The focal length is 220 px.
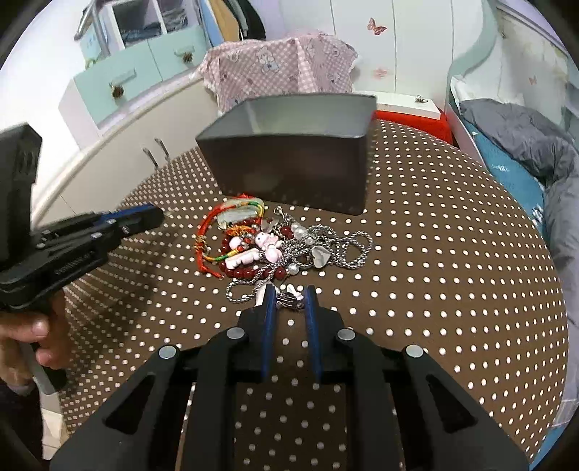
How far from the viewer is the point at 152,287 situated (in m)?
0.16

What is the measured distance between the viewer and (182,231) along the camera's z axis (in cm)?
19.8

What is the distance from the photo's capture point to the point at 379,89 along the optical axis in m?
1.20

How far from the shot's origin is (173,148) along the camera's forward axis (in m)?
0.78

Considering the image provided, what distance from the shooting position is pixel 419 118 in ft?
3.22

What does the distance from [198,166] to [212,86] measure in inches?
33.52

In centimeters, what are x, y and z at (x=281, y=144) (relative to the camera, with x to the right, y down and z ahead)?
(-0.5, -6.3, 14.4)

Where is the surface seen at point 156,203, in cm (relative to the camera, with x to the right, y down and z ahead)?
(-16.5, -4.2, 24.4)

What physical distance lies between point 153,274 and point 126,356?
7.9 cm

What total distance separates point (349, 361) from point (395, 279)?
8.5 centimetres

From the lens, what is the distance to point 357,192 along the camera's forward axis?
0.15m

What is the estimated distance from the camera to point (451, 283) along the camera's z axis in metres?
0.12

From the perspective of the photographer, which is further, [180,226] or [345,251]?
[180,226]

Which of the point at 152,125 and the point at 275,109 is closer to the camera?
the point at 275,109

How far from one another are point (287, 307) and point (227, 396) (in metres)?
0.09

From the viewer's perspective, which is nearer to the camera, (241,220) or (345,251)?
(345,251)

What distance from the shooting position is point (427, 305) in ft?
0.38

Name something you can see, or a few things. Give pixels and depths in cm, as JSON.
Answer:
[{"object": "heart pendant", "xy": [320, 257], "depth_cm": 14.3}]
